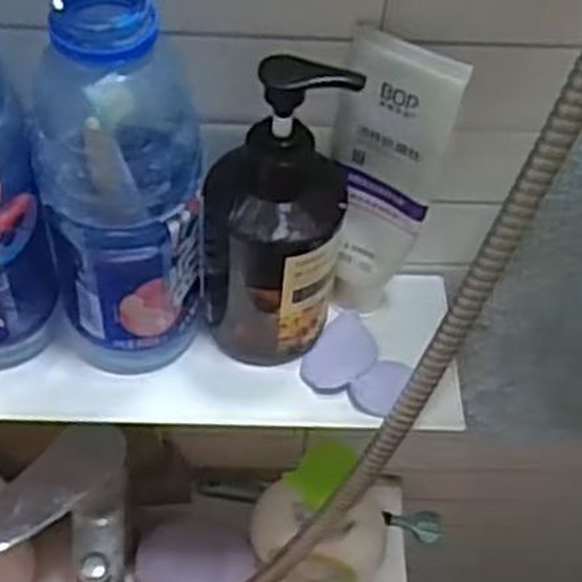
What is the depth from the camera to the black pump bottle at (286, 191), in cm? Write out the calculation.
Edge pixels: (300, 56), (245, 364)
Physical span across the view ~ 14.7 cm
Span in pixels = sqrt((300 - 245)**2 + (364 - 56)**2) = 313 px
Focal length ~ 920 px
Depth = focal length * physical span / span in pixels = 920 * 14.7 / 313 = 43.2 cm
